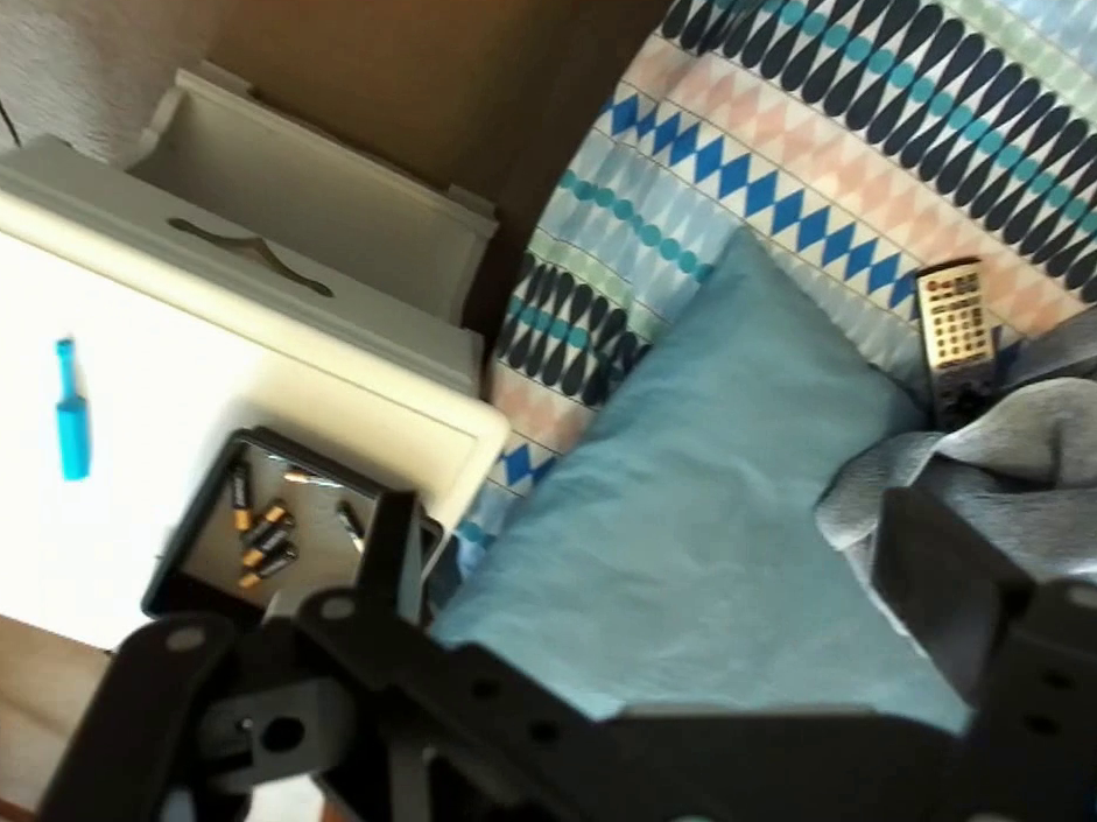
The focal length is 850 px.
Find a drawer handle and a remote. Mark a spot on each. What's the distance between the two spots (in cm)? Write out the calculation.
Drawer handle: pixel (234, 243), depth ≈ 71.9 cm
Remote: pixel (955, 328), depth ≈ 68.9 cm
Offset in the image plane ≈ 59.5 cm
Depth offset = 71.9 - 68.9 = 3.0 cm
Straight-line distance = √(offset in the image plane² + depth offset²) = √(59.5² + 3.0²) = 59.6 cm
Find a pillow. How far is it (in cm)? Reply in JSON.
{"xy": [665, 590], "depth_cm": 67.2}
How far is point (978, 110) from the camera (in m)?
0.621
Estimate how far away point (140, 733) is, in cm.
9.0
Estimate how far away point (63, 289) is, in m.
0.592
